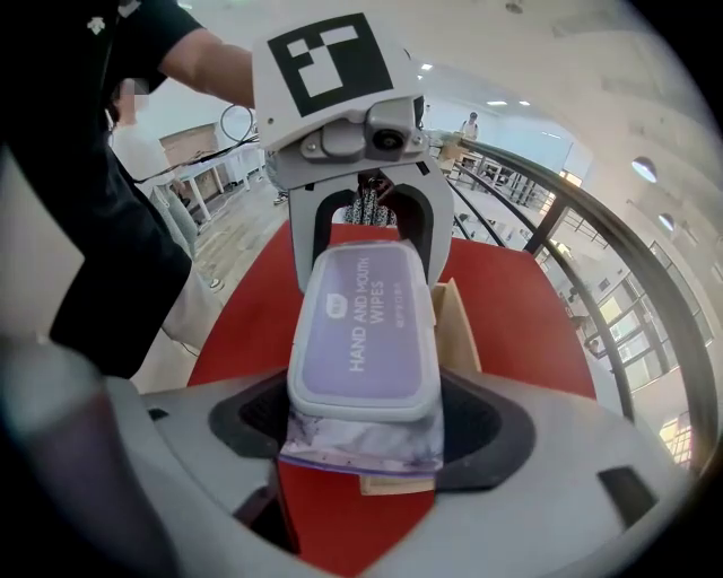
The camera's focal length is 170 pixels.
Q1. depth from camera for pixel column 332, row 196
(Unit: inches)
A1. 4.6

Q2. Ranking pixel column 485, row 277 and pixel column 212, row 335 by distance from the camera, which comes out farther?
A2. pixel column 485, row 277

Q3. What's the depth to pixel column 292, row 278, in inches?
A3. 13.4

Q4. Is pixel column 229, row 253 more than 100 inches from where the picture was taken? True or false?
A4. False

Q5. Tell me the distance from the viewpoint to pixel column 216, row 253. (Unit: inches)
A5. 62.9

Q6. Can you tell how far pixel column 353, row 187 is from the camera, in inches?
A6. 4.3

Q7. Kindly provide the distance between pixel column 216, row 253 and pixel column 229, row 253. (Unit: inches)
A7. 8.7

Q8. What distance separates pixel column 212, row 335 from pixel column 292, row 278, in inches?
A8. 7.6

